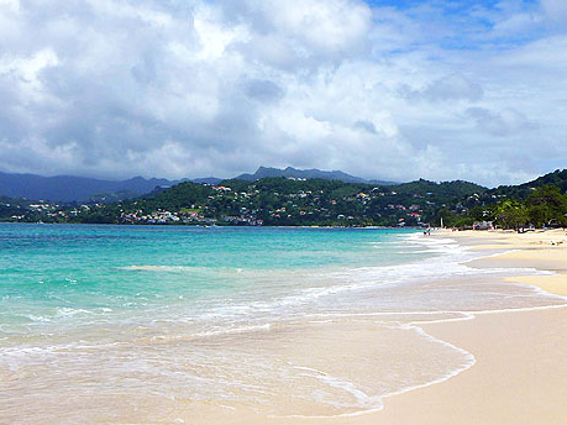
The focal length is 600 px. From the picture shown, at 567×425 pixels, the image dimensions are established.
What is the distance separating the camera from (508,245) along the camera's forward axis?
49.2 metres

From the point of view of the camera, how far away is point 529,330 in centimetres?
881

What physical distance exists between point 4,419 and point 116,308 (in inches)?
331

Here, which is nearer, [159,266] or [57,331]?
[57,331]

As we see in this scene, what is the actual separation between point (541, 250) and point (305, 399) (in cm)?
3408

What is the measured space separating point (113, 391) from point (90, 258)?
30.7 m

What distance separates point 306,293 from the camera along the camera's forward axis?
16.0 metres

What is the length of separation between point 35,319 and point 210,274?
36.9 ft

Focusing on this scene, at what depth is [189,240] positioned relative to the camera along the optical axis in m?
74.8

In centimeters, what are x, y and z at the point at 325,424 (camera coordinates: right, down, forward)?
(36, 178, 493)

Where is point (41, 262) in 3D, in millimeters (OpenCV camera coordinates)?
(-12338, 2653, 32474)

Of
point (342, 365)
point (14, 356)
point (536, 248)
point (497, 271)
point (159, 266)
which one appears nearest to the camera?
point (342, 365)

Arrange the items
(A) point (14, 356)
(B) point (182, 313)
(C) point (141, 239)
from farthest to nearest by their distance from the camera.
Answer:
(C) point (141, 239) → (B) point (182, 313) → (A) point (14, 356)

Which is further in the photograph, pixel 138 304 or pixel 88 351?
pixel 138 304

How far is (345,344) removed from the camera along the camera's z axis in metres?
8.51

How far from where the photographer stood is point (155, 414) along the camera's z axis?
5502mm

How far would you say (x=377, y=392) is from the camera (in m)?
5.92

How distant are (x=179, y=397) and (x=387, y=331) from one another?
4.26m

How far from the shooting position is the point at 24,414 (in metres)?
5.79

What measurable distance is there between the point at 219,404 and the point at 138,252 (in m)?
38.9

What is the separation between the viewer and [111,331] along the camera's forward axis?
10691 mm

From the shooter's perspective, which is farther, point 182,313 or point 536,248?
point 536,248

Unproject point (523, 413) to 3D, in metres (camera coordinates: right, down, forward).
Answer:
(2.06, 1.73, 4.87)
